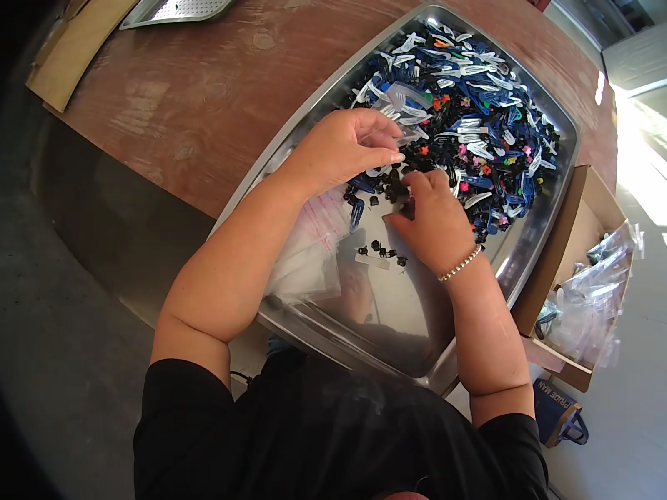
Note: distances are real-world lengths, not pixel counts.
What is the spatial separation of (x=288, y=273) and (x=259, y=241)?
9.7cm

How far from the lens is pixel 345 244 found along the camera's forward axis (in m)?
0.720

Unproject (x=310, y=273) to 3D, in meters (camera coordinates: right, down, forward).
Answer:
(-0.029, 0.030, 0.326)

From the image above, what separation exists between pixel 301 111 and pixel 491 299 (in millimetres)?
308

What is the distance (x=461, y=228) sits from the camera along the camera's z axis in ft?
0.799

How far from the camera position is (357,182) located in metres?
0.320

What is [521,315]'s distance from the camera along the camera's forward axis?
0.281 m

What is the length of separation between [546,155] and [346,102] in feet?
1.156

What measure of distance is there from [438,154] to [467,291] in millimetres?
189

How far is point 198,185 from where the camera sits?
12.95 inches

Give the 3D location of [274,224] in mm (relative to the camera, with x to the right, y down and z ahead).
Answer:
(-55, -24, 237)

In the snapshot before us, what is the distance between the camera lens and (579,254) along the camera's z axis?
13.00 inches

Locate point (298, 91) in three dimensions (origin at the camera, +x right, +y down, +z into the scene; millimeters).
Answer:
(-59, -232, 326)

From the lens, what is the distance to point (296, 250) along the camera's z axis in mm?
321

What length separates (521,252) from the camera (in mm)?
326

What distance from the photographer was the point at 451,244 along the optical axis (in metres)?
0.237
